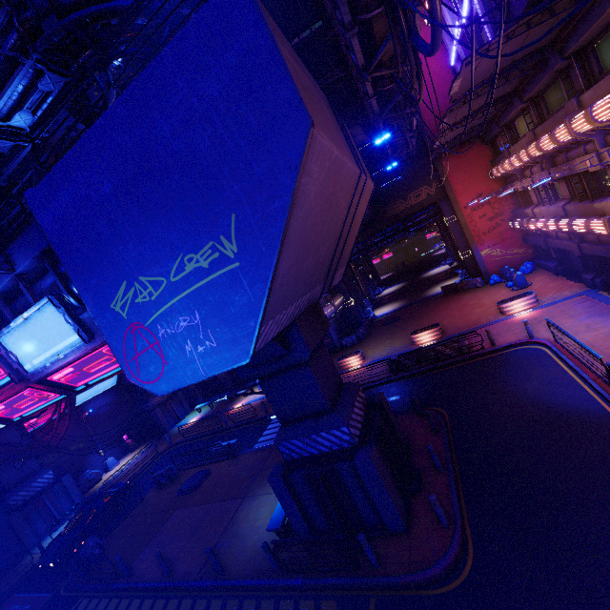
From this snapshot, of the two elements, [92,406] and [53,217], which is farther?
[92,406]

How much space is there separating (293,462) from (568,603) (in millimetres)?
7540

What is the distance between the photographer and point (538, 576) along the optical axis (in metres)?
7.16

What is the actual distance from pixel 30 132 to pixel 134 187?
3.57m

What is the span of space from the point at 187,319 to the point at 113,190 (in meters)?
3.32

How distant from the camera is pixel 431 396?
16.2 m

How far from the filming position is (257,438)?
69.4 feet

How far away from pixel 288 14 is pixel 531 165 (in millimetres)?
17398

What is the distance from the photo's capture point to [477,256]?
28.5 metres

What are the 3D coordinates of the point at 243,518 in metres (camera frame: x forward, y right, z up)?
(13.65, -2.75, -9.58)

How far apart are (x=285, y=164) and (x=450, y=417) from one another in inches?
523

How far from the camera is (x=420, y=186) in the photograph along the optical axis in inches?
1197

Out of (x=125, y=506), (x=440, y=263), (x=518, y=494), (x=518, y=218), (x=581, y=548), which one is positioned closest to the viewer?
(x=581, y=548)

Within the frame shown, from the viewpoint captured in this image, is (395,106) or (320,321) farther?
(395,106)

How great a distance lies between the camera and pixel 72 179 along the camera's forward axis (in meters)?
7.16

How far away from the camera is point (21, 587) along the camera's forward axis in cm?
1733

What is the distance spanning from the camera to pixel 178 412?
113 feet

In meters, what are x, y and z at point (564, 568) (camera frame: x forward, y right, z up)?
(7.07, 6.02, -6.11)

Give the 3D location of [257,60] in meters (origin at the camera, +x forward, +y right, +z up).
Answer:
(5.21, -0.81, 4.18)

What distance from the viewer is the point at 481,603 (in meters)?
7.17

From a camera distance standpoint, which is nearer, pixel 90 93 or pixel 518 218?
pixel 518 218

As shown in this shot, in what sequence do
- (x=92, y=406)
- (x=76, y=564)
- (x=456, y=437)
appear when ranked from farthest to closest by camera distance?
(x=92, y=406) → (x=76, y=564) → (x=456, y=437)

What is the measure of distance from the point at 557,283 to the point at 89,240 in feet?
89.3
